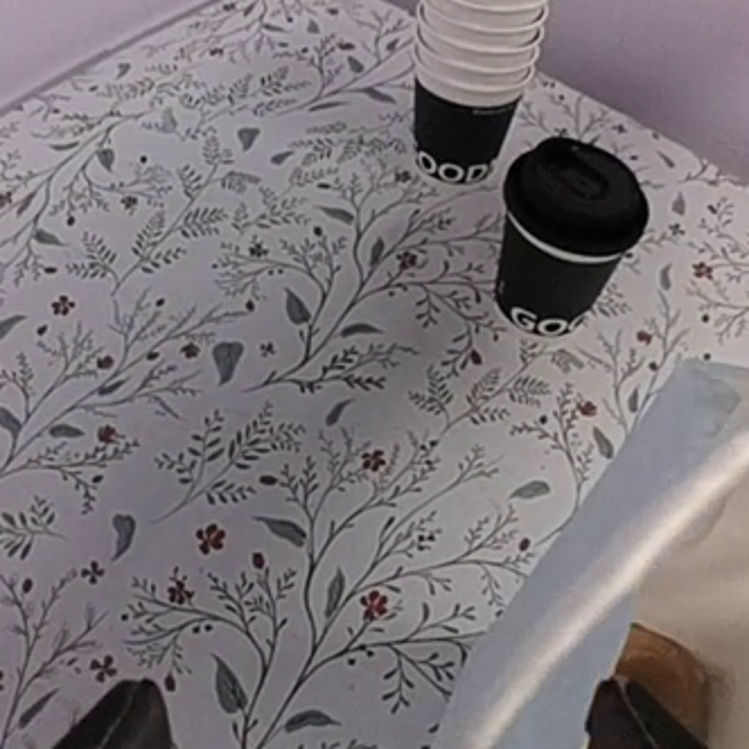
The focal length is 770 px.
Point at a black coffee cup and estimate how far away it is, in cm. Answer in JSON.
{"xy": [576, 206], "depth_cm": 42.0}
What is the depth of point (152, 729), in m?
0.094
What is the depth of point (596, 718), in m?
0.095
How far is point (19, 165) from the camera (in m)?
0.579
